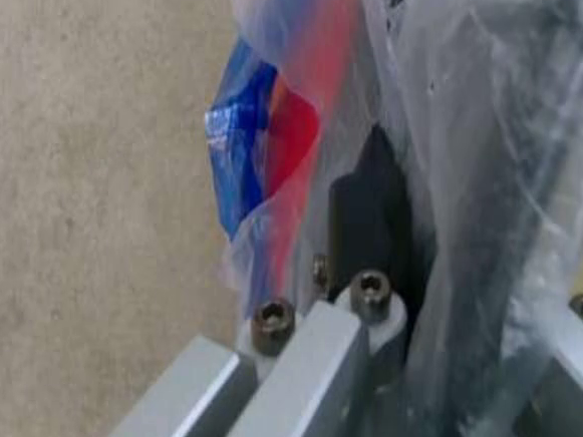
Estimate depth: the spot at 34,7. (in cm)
41.1 centimetres
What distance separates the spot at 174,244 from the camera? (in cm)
41.3 centimetres
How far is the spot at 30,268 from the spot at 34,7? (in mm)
157 millimetres
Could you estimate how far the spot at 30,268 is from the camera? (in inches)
15.7 inches
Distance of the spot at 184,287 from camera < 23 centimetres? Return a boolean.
false
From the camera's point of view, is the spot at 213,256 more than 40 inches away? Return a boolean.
false
